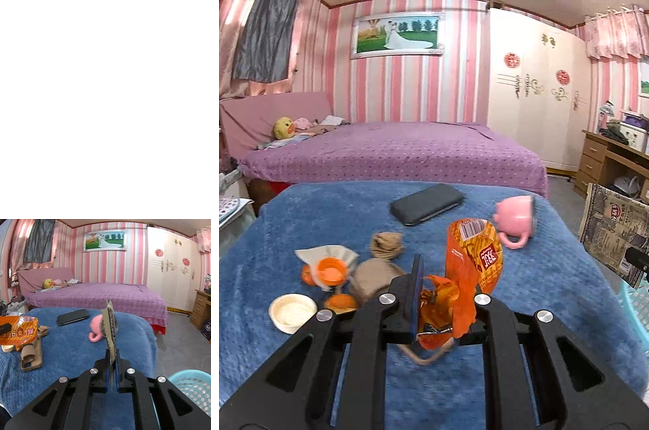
Input: What's the depth to the brown phone case at (38, 355)?
Output: 243 mm
Input: Is the spot at (87, 288) farther from the camera than the spot at (173, 379), or is it the other way around?
Output: the spot at (87, 288)
Input: The spot at (140, 258) and the spot at (194, 350): which is further from the camera?
Output: the spot at (140, 258)
Input: Say whether the spot at (57, 275) sits closer to the lens than the spot at (142, 302) does.
Output: no
Input: the depth at the spot at (65, 329)?
Output: 378 mm
Input: Report the point-to-point distance between the spot at (194, 350) and the brown phone case at (38, 355).
Output: 1503 mm
